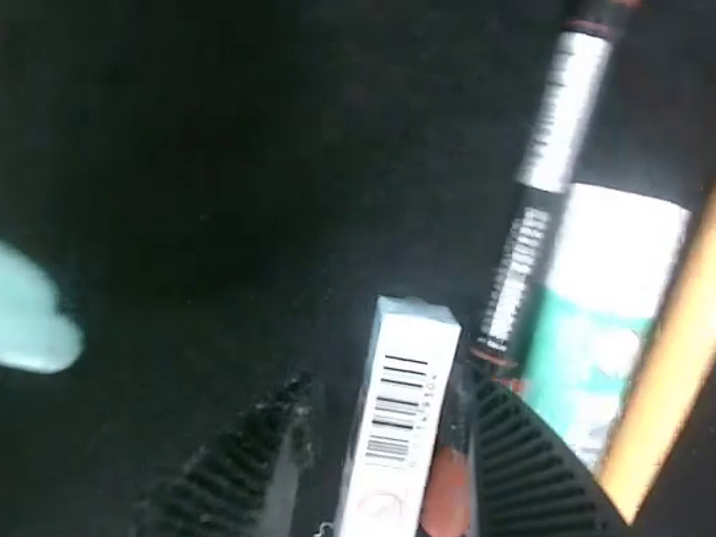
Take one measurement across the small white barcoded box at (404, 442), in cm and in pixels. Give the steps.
Physical size ≈ 1.7 cm
Opposite edges: (355, 433), (432, 448)
Apparent size = sqrt((432 - 355)^2 + (448 - 433)^2) = 78 px
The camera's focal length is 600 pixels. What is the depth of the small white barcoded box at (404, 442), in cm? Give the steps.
Distance = focal length * physical size / apparent size = 600 * 1.7 / 78 = 13.1 cm
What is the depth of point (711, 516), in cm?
15.9
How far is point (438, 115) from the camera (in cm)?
11.9
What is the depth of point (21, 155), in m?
0.118
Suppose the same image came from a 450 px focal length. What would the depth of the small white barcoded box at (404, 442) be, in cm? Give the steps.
Distance = focal length * physical size / apparent size = 450 * 1.7 / 78 = 9.8 cm
